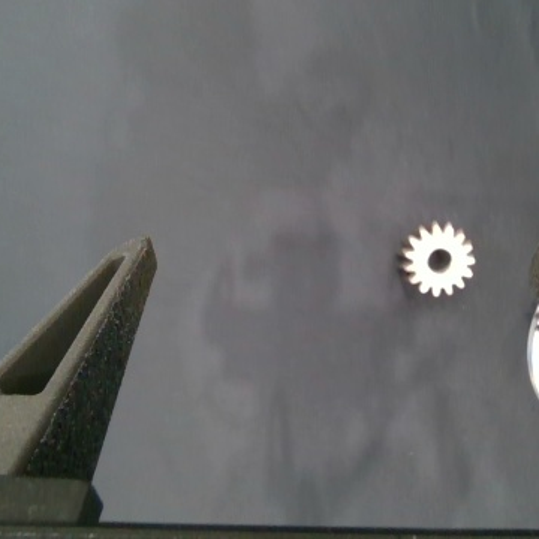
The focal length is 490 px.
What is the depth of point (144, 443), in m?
0.318
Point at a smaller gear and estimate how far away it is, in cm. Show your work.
Location: (440, 261)
Opposite edges: (433, 222), (442, 292)
Span in pixels = √((442 − 433)² + (292 − 222)²) = 71 px
Real span ≈ 4.2 cm
Depth = focal length × real span / span in pixels = 490 × 4.2 / 71 = 29.0 cm
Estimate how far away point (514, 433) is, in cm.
32.6
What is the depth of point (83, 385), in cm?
8.3
